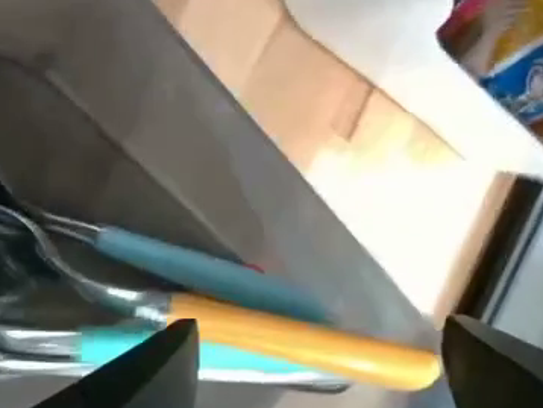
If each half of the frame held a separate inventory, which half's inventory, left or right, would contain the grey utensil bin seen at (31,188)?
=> left
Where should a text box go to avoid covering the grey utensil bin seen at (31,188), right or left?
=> right
